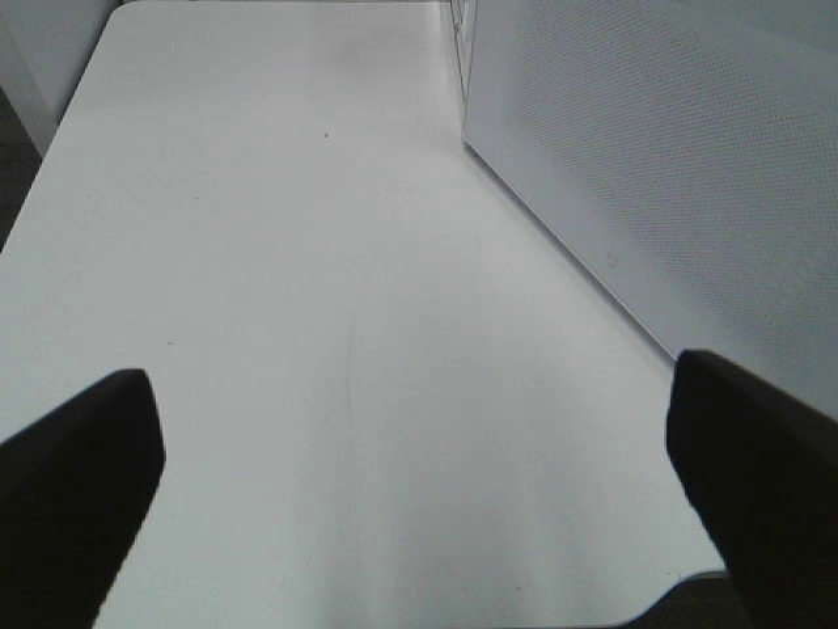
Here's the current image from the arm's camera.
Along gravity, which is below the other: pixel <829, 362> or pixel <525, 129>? The one that's lower is pixel <525, 129>.
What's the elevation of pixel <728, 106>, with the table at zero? Relative to the table, the height of pixel <728, 106> is 17.9 centimeters.
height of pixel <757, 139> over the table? Pixel <757, 139> is 17.4 centimeters above the table.
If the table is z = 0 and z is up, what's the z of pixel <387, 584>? Relative to the table, the height of pixel <387, 584> is 0.0 centimeters.
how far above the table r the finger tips The fingertips are 24.6 centimeters off the table.
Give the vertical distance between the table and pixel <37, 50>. Measured up from the table, pixel <37, 50> is at 5.5 centimeters.
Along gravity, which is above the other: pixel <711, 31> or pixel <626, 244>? Of pixel <711, 31> and pixel <626, 244>, pixel <711, 31> is higher.
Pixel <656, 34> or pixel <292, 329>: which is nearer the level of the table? Of pixel <656, 34> and pixel <292, 329>, pixel <292, 329> is lower.
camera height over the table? The camera is 36.0 centimeters above the table.
